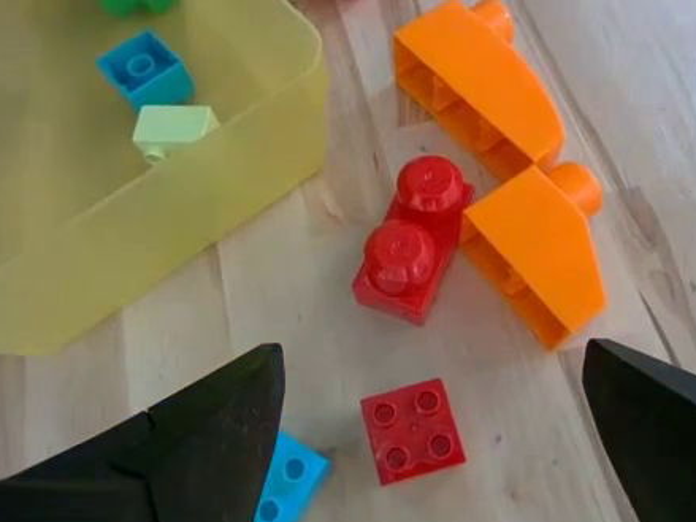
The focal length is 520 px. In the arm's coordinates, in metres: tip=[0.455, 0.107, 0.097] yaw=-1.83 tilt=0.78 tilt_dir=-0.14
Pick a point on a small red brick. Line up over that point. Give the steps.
Small red brick: pixel (414, 429)
Spot straight below the gripper: (452, 427)
Error right in the image ≈ -0.013 m
Error up in the image ≈ 0.000 m
Image right, in the arm's axes = (cos(yaw), sin(yaw)) = (cos(-1.83), sin(-1.83)) = (-0.256, -0.967)
Image up, in the arm's axes = (-sin(yaw), cos(yaw)) = (0.967, -0.256)
Move = error right * image right + error up * image up = -0.013 * (-0.256, -0.967) + 0.000 * (0.967, -0.256) = (0.003, 0.013) m
Target = tip + move = (0.455, 0.107) + (0.003, 0.013) = (0.458, 0.120) m
Length of the move = sqrt(0.003^2 + 0.013^2) = 0.013 m
Lined up to begin with (within 0.02 m)? 0.013 < 0.02, so yes
